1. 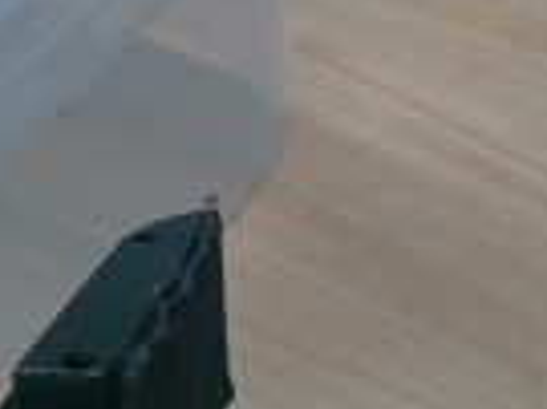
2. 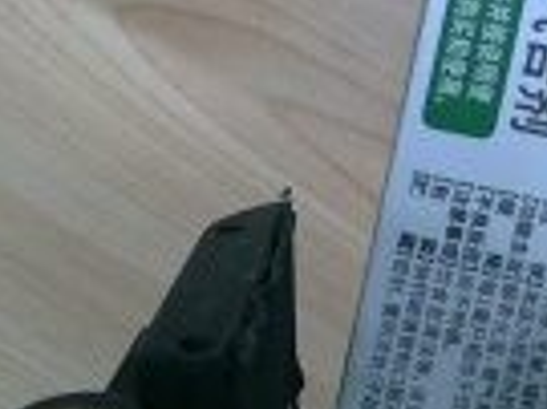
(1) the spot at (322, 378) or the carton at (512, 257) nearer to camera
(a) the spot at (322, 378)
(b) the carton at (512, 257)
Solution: b
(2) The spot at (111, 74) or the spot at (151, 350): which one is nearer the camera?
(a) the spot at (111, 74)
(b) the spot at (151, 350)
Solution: b
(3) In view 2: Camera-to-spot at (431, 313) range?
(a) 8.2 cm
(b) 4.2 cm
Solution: a
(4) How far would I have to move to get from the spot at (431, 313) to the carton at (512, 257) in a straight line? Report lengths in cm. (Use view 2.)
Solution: 0.9 cm
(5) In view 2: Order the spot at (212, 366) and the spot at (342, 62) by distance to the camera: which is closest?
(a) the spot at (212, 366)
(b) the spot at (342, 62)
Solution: a
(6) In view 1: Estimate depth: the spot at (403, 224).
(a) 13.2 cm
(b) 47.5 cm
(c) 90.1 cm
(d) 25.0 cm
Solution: d
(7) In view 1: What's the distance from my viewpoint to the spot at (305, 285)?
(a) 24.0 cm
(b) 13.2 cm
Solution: a
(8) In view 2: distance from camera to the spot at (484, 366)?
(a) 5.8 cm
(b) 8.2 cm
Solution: b
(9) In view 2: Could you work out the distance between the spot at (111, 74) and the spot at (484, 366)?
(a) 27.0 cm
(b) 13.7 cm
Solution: b
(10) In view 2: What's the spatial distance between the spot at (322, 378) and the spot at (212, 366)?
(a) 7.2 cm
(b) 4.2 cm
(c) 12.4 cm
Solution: c
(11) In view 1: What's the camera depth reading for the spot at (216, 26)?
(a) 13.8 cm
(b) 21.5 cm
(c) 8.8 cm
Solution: b
